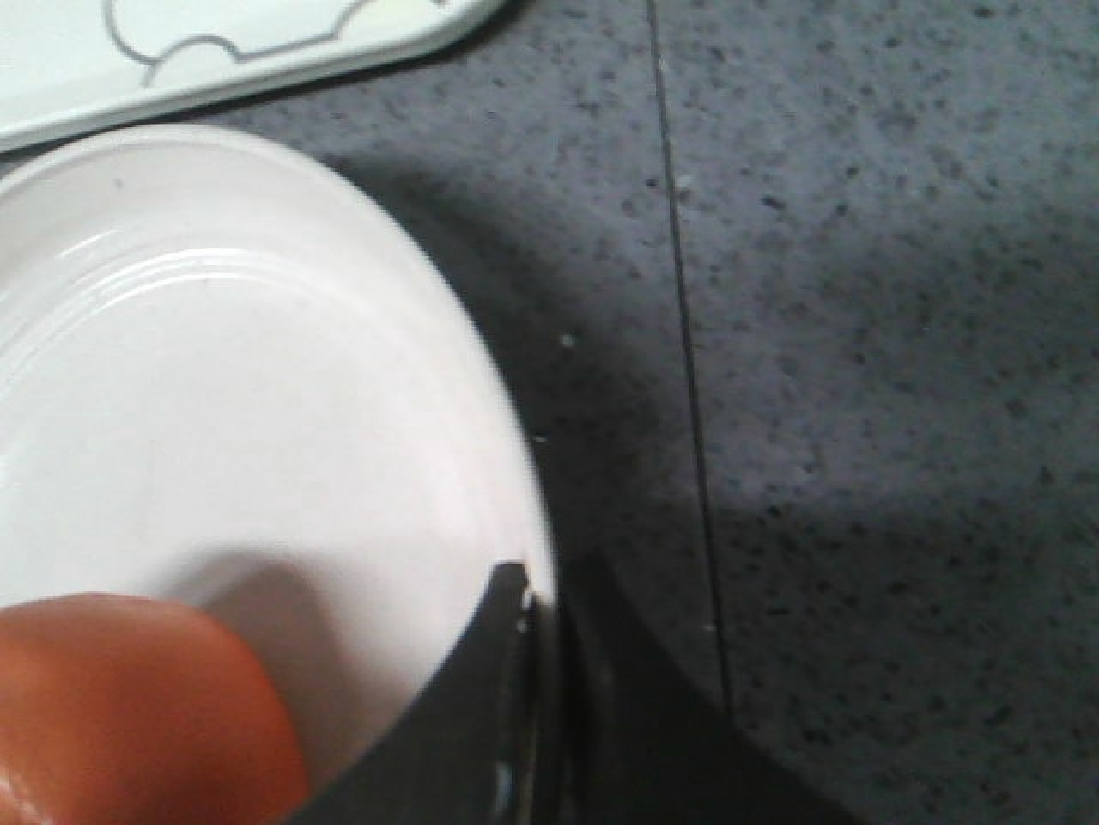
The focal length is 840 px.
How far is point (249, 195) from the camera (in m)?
0.158
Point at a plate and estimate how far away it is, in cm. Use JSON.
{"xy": [261, 430], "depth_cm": 16.3}
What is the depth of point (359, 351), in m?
0.155
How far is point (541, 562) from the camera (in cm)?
10.8
